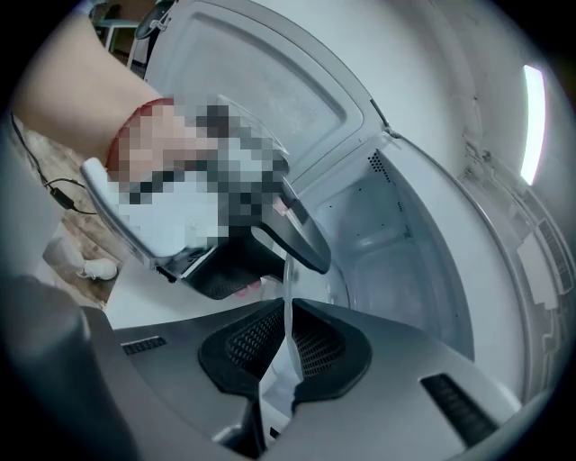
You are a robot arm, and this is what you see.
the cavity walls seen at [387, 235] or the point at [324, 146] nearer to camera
The point at [324, 146].
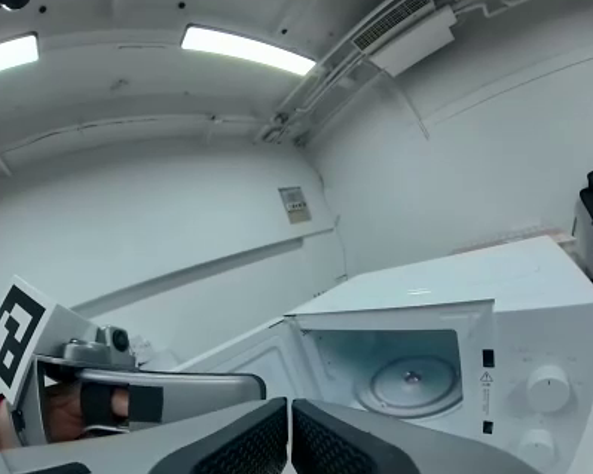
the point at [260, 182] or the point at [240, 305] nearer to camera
The point at [240, 305].
